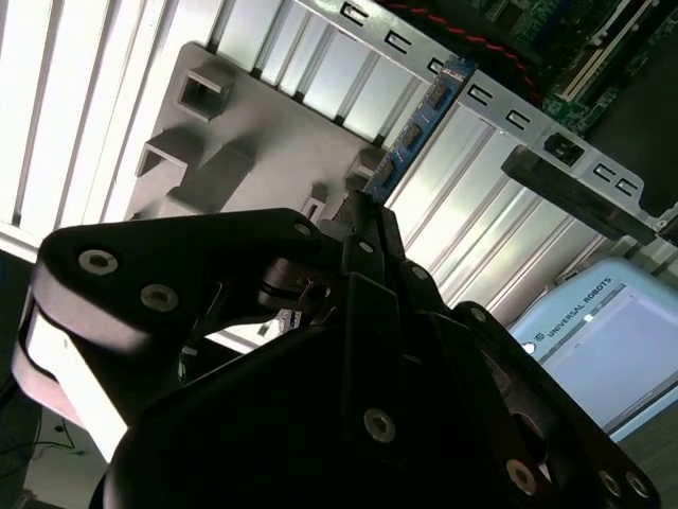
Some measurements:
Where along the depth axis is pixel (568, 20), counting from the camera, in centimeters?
Estimated at 28.4 cm.
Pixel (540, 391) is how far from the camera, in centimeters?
About 10.2 cm.
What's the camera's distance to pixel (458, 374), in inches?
The depth is 3.3 in.
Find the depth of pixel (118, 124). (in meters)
It's roughly 0.372 m from the lens.
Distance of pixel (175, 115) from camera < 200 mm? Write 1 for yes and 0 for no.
0
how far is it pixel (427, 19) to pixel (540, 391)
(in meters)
My estimate is 0.159 m.
